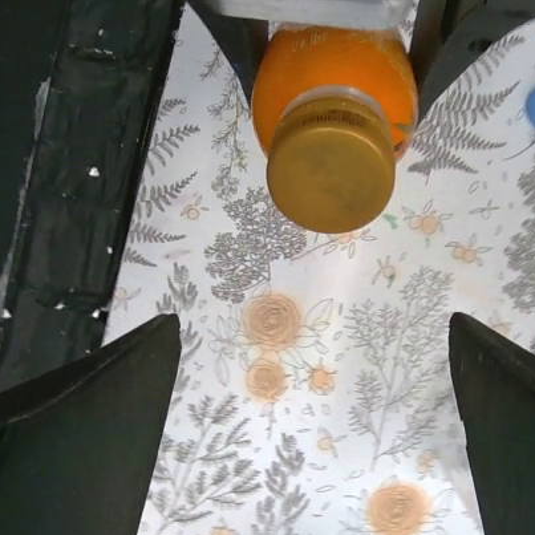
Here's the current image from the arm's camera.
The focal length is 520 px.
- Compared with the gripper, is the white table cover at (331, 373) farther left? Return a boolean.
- false
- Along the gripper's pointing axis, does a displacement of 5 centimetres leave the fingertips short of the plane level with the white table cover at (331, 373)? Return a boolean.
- true
